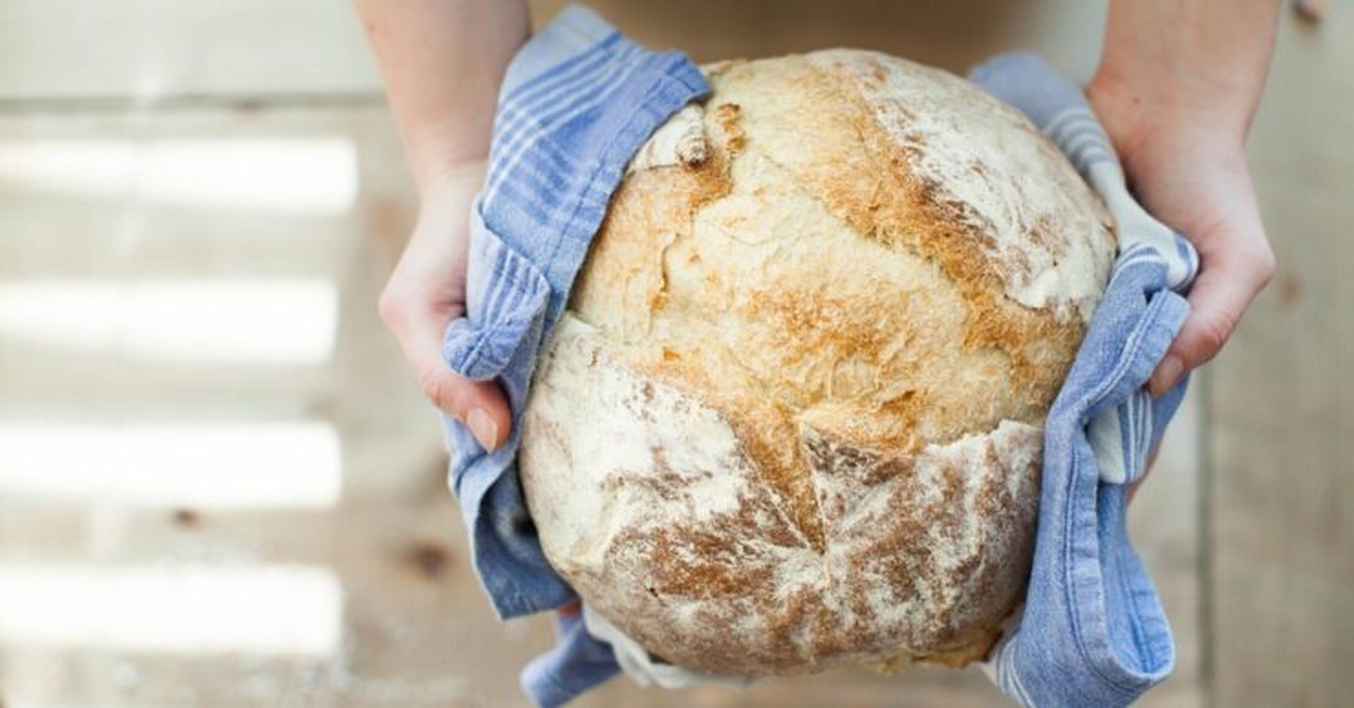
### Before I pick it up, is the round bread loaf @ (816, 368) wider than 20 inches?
Nope.

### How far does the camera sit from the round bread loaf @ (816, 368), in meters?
Around 0.741 meters.

